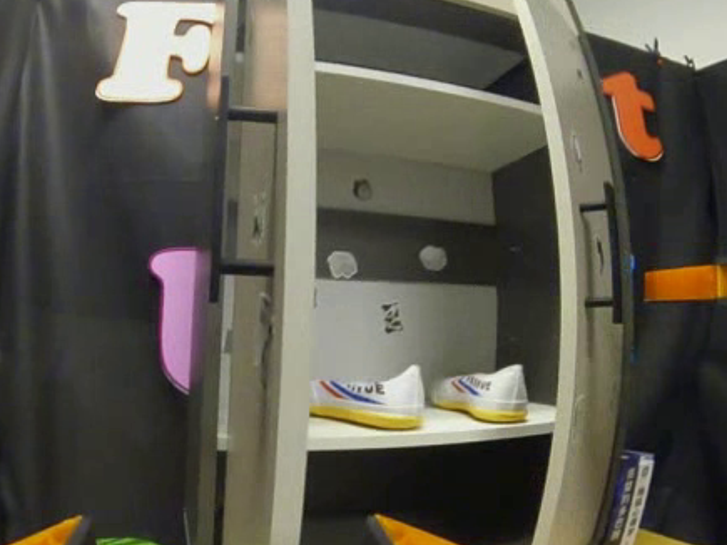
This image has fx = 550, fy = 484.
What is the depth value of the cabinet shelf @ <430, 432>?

It's 53.2 centimetres away.

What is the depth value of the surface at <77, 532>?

It's 11.6 centimetres away.

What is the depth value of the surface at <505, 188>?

It's 89.7 centimetres away.

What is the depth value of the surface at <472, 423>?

It's 58.8 centimetres away.

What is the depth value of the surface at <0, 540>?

It's 69.1 centimetres away.

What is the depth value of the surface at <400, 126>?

It's 74.5 centimetres away.

